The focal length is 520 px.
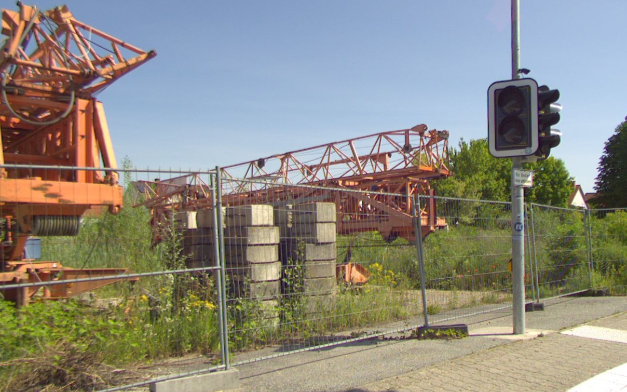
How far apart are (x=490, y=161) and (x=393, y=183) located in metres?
57.9

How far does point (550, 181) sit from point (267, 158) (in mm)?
57911

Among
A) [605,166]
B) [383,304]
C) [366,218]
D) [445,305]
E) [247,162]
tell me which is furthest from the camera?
[605,166]

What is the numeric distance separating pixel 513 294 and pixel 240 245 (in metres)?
7.55

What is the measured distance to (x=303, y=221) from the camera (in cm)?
915

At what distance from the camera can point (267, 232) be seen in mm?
8171

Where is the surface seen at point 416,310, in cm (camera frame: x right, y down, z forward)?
(196, 209, 970)

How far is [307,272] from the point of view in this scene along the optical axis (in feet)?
27.9

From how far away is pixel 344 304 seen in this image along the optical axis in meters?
8.62

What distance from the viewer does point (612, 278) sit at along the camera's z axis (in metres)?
12.0

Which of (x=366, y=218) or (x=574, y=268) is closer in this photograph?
(x=366, y=218)

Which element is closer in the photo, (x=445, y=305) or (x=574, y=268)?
(x=445, y=305)

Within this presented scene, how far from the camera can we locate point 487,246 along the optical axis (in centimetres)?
1619

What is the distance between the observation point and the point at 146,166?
451 cm

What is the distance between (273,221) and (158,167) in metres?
4.10

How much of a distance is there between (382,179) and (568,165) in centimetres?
6480

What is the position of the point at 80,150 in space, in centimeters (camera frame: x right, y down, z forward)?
(-230, -43, 511)

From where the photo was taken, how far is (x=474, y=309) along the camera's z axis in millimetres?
10038

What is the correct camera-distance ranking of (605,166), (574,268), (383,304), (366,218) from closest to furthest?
(383,304), (366,218), (574,268), (605,166)

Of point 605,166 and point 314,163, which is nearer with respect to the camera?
point 314,163

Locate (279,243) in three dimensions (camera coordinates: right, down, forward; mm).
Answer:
(-577, 782, 8682)

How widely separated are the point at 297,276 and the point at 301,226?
2.92ft

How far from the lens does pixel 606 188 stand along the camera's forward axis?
5922cm
